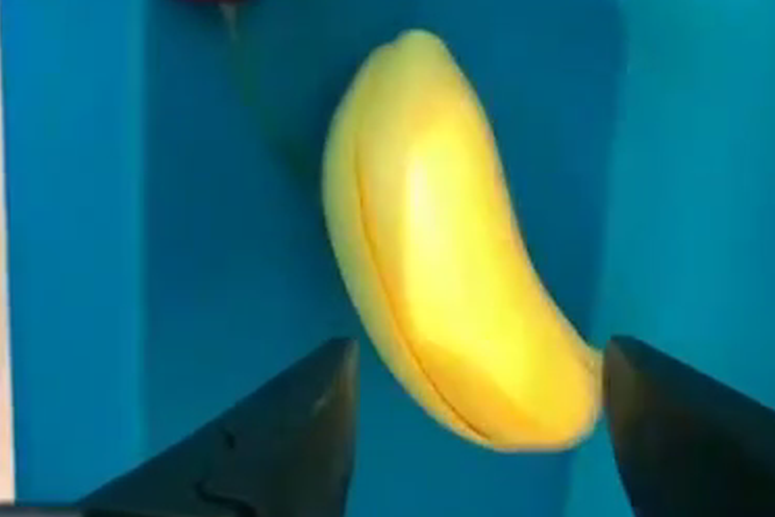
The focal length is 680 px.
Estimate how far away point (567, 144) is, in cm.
16.2
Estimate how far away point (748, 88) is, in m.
0.131
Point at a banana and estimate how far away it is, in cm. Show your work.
Pixel: (484, 351)
Edge pixels: (356, 77), (533, 450)
Size in the image = sqrt((533 - 356)**2 + (450 - 77)**2) = 413 px
Real size ~ 8.1 cm
Distance from the camera = focal length * real size / size in the image = 680 * 8.1 / 413 = 13.3 cm
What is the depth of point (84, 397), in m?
0.136
